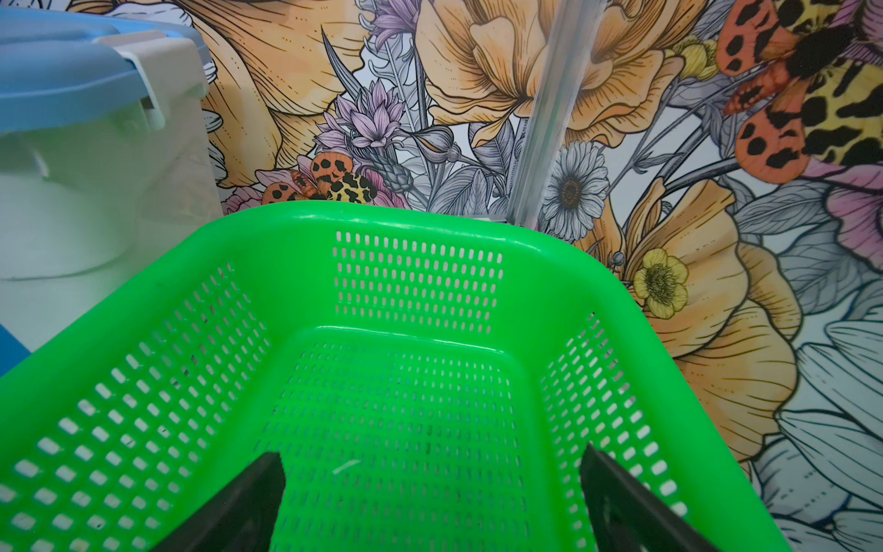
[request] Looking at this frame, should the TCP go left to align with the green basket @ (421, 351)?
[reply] yes
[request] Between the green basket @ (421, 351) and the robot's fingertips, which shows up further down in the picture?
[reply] The robot's fingertips are further down in the picture.
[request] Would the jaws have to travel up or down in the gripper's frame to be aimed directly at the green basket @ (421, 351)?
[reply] It's down.
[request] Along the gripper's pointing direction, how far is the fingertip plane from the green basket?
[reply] 143 mm in the pointing direction.
